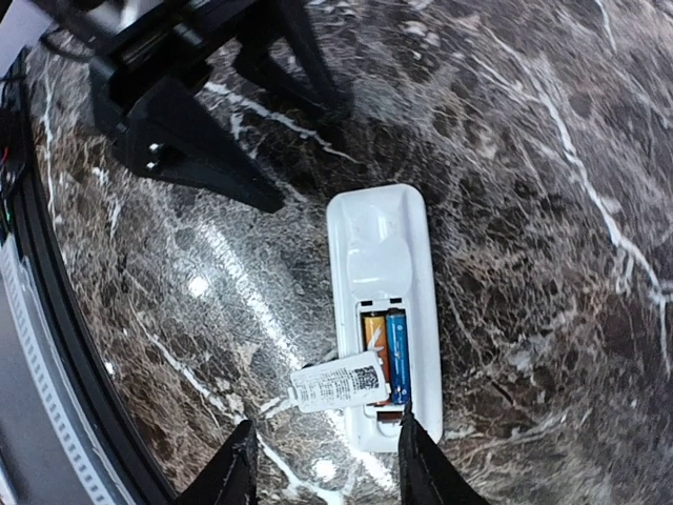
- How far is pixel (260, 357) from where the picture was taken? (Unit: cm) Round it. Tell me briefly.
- I'd say 20 cm.
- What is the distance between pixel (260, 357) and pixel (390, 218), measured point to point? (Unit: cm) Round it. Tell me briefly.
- The distance is about 11 cm.
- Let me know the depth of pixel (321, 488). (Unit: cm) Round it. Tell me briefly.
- Looks like 18 cm.
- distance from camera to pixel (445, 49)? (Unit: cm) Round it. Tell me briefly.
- It's about 18 cm away.
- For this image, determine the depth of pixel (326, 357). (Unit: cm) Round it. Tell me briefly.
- Roughly 19 cm from the viewpoint.
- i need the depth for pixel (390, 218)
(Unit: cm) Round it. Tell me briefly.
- Its depth is about 17 cm.
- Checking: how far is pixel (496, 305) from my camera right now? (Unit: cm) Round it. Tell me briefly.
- 16 cm, roughly.
